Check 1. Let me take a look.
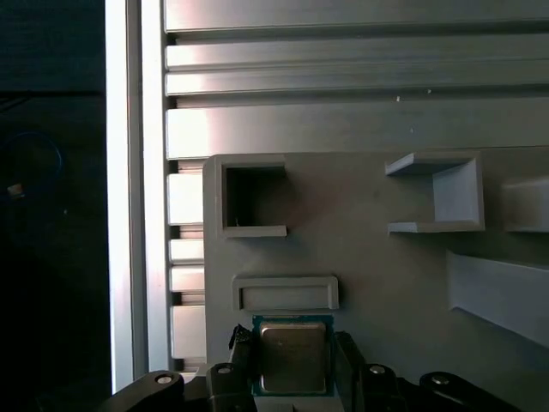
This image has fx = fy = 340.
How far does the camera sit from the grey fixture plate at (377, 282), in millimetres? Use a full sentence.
The range from the camera to the grey fixture plate at (377, 282) is 197 mm.

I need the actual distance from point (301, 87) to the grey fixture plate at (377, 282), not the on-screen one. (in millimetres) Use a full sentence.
The grey fixture plate at (377, 282) lies at a distance from point (301, 87) of about 126 mm.

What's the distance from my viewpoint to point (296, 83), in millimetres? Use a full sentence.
Relative to the camera, point (296, 83) sits at a depth of 208 mm.

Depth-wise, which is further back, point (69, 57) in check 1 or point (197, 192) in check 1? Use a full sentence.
As for point (69, 57) in check 1 and point (197, 192) in check 1, the farther away is point (69, 57) in check 1.

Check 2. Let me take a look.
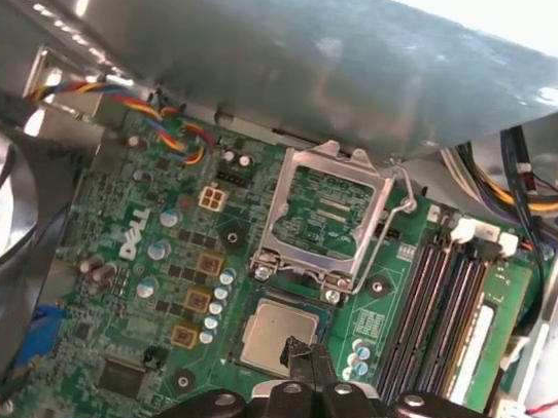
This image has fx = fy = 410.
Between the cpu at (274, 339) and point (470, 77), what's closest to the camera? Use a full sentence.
Between point (470, 77) and the cpu at (274, 339), the nearer to the camera turns out to be point (470, 77).

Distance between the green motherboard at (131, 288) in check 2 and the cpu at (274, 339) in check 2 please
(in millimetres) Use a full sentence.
Between the green motherboard at (131, 288) in check 2 and the cpu at (274, 339) in check 2, the distance is 74 mm.

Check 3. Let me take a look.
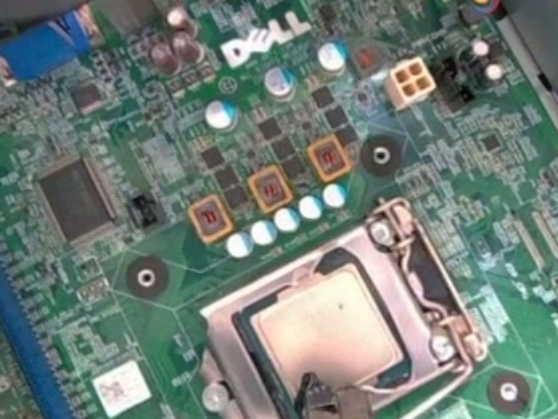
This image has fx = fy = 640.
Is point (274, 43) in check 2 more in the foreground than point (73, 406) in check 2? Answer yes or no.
yes

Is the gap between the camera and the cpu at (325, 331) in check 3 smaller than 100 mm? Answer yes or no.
no

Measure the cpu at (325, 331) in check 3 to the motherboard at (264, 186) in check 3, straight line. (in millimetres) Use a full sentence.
A straight line from the cpu at (325, 331) in check 3 to the motherboard at (264, 186) in check 3 would be 43 mm long.

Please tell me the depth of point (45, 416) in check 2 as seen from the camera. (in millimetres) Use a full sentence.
Along the camera's viewing axis, point (45, 416) in check 2 is 202 mm out.

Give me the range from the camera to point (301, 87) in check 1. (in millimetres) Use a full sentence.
Point (301, 87) in check 1 appears at a camera distance of 208 mm.

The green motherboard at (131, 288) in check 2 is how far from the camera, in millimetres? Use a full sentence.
The green motherboard at (131, 288) in check 2 appears at a camera distance of 202 mm.

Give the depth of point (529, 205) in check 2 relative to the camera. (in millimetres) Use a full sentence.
Point (529, 205) in check 2 appears at a camera distance of 190 mm.

